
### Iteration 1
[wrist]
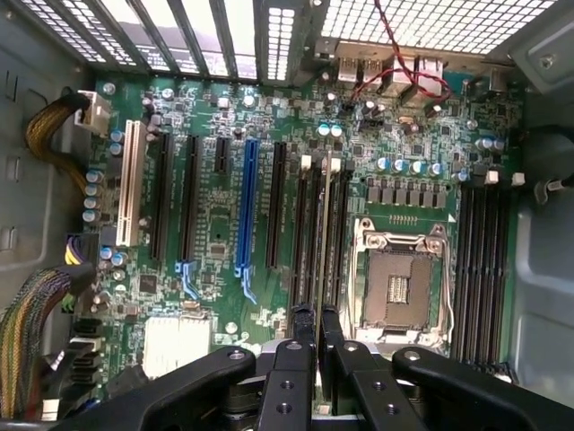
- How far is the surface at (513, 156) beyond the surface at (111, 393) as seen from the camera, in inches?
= 3.1
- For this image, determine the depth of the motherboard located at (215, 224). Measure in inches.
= 10.1

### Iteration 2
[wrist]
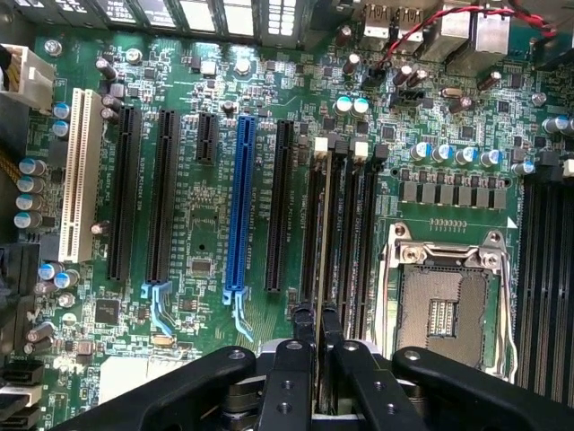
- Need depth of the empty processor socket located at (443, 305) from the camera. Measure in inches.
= 7.7
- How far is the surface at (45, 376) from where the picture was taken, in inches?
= 7.2
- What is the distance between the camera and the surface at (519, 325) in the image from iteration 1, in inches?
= 10.3
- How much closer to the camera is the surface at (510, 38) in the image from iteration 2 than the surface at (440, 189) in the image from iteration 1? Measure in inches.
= 3.0
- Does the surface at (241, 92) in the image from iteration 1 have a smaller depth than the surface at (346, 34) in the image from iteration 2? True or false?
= false
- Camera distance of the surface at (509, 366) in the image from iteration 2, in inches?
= 7.8
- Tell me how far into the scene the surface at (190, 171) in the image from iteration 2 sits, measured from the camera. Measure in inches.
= 7.5
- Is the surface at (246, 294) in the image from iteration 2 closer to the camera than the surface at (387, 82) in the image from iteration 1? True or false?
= true
